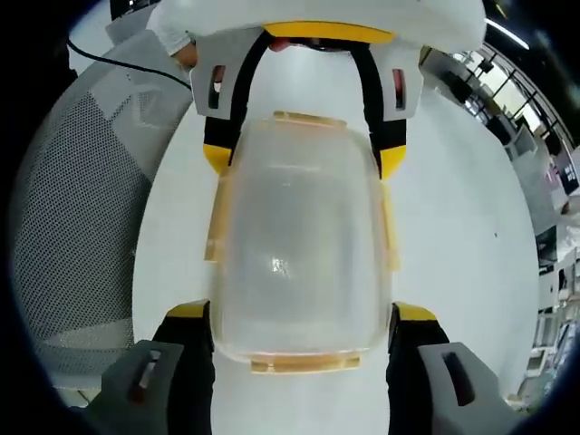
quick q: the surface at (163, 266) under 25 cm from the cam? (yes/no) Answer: Yes
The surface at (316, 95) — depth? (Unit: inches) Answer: 10.7 in
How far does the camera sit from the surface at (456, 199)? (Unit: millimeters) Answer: 246 mm
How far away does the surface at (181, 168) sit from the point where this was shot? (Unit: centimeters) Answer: 19.6 cm
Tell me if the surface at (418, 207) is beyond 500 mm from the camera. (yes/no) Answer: No
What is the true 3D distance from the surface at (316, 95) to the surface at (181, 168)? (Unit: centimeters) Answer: 23.9 cm
